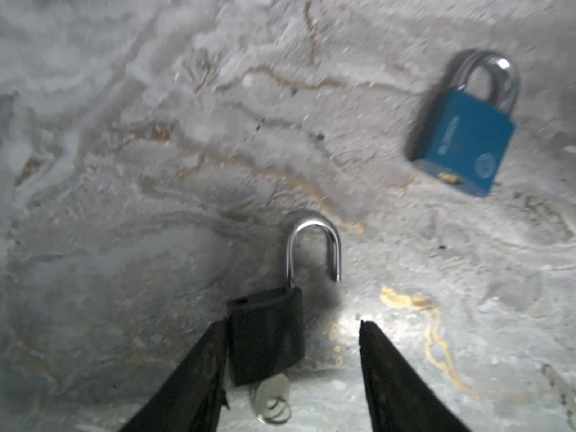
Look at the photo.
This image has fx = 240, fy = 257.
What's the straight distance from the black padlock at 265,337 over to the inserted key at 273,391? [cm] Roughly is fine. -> 3
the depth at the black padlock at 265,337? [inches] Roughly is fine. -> 4
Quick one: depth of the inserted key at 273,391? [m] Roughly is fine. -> 0.11
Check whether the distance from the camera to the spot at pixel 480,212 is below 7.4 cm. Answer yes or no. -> no
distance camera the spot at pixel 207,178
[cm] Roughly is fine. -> 11
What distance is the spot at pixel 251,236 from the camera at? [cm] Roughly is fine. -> 11
